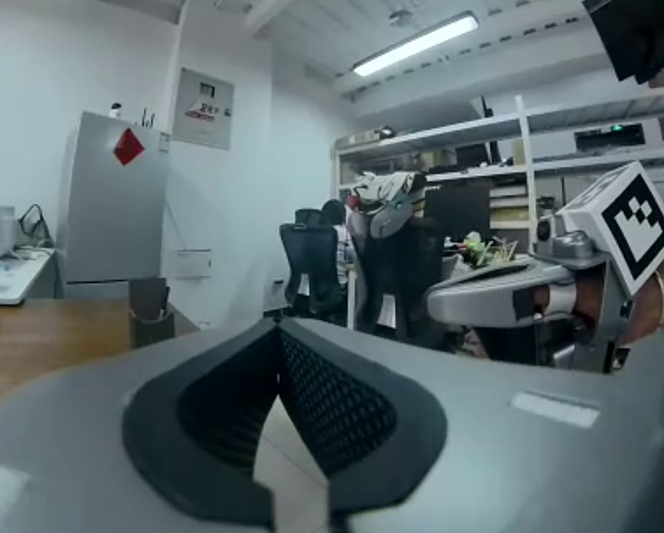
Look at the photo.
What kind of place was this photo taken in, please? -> It was taken indoors, in a white-walled office or workshop.
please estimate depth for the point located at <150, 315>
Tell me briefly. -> 0.5m.
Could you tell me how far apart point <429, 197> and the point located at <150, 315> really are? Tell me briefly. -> About 2.0m, straight-line.
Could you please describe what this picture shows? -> A wide-angle view past the dark-padded jaws of a gripper shows an office-like room with a grey fridge, black chairs, metal shelving and, on the right, another gripper device bearing a black-and-white marker.
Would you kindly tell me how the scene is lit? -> By a bright ceiling tube light.
